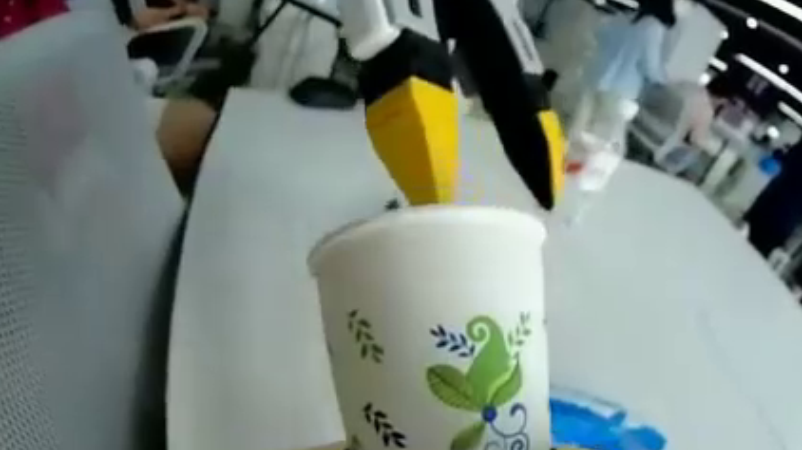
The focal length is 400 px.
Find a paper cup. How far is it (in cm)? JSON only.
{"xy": [432, 291], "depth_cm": 8.5}
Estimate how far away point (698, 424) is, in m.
0.31
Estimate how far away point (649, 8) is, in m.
2.09
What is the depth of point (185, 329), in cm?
21.2
